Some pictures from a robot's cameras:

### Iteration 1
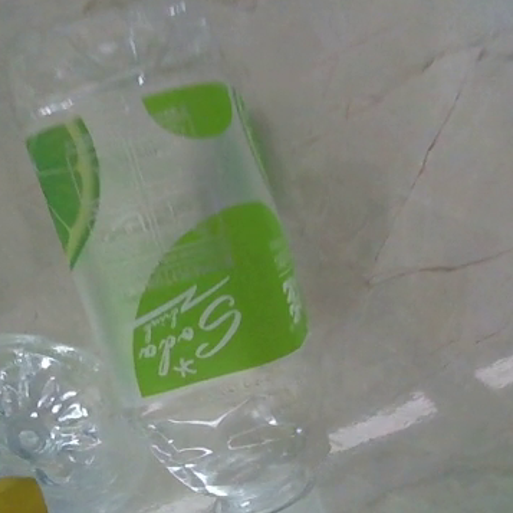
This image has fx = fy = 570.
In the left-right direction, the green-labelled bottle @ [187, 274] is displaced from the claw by 3.3 centimeters left.
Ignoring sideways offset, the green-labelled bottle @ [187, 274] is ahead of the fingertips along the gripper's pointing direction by 5.7 centimeters.

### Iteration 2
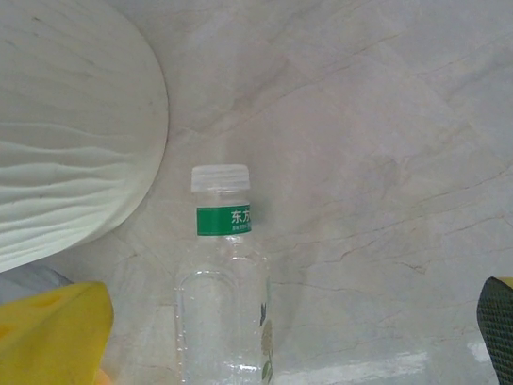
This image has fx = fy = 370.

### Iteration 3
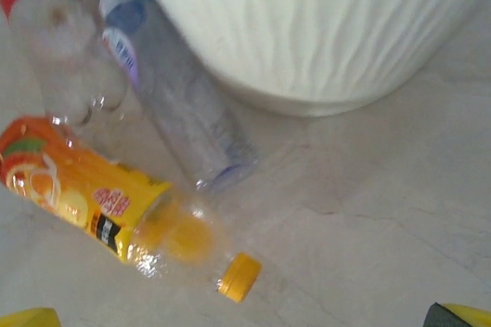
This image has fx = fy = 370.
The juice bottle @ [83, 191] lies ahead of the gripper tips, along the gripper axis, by 14.6 centimeters.
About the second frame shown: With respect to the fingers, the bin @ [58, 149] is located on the left.
